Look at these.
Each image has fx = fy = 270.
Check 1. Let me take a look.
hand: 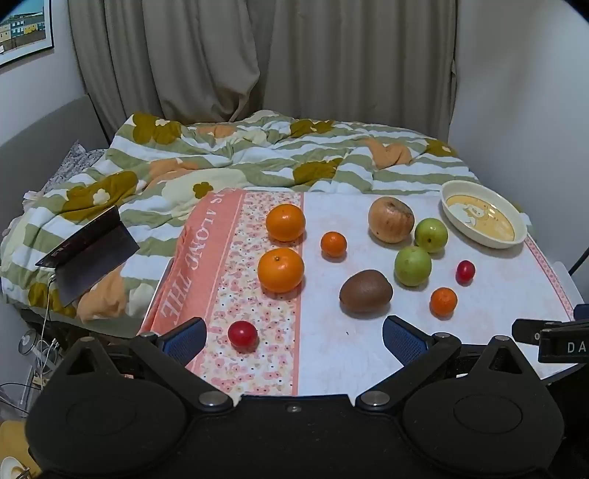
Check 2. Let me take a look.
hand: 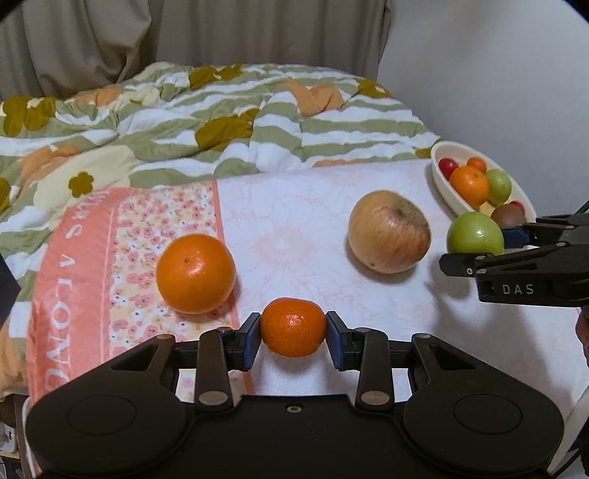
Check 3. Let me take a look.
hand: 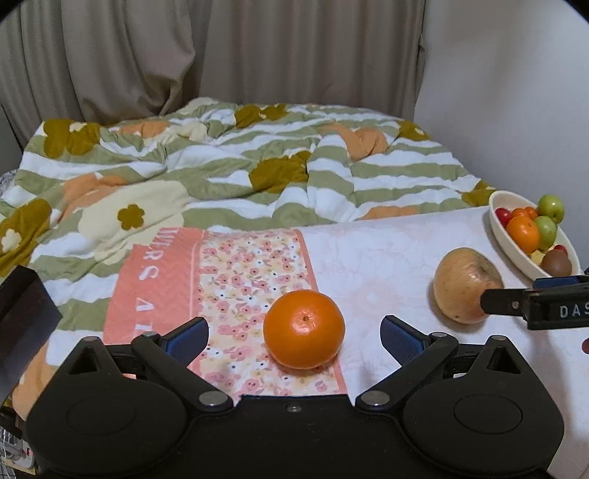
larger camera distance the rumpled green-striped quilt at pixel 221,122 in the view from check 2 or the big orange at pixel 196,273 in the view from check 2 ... the rumpled green-striped quilt
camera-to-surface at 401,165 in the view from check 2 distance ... 351 mm
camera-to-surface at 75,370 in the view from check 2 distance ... 150 mm
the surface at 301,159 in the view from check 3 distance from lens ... 752 mm
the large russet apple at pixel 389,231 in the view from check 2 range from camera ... 195 mm
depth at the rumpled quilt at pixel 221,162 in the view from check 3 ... 699 mm
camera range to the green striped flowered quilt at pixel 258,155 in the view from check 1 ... 987 mm
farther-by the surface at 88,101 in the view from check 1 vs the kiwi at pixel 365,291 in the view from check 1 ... 772 mm
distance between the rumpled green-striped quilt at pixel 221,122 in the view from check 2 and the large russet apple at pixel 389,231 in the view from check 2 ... 606 mm
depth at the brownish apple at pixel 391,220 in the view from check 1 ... 370 mm
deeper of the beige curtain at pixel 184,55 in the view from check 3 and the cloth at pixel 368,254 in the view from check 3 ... the beige curtain
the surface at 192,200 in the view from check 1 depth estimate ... 808 mm
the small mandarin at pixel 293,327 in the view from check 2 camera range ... 130 mm
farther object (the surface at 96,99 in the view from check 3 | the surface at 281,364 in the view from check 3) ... the surface at 96,99 in the view from check 3
